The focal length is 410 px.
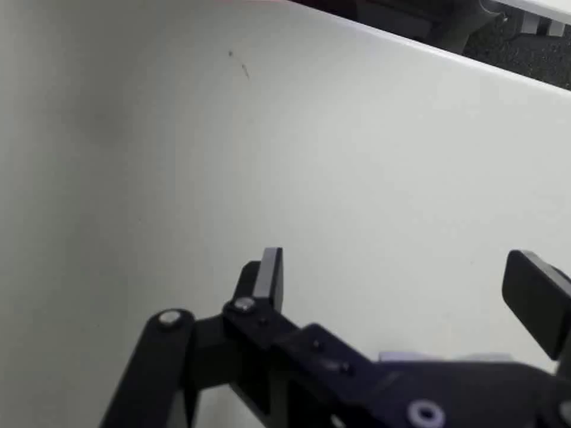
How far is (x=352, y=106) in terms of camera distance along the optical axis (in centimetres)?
25.2

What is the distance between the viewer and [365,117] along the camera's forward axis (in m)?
0.252

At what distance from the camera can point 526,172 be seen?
24.2 cm

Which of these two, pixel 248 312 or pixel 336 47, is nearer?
pixel 248 312

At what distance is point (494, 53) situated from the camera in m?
1.019

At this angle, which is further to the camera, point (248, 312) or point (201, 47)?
point (201, 47)

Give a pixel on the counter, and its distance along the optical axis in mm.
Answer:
(354, 148), 258 mm

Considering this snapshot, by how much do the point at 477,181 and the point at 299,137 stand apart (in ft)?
0.381

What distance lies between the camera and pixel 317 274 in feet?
0.940

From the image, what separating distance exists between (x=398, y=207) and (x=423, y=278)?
0.174 feet

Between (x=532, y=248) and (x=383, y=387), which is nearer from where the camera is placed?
(x=383, y=387)

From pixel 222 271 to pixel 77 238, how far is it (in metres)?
0.113

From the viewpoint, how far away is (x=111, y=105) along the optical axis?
0.282 m

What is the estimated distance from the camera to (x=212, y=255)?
0.298 meters

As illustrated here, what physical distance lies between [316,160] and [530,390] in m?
0.203

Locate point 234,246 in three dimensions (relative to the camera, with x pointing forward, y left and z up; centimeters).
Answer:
(29.3, 3.6, -2.3)

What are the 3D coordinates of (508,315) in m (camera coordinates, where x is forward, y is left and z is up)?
(0.268, -0.152, -0.070)

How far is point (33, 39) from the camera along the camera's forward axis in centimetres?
28.0
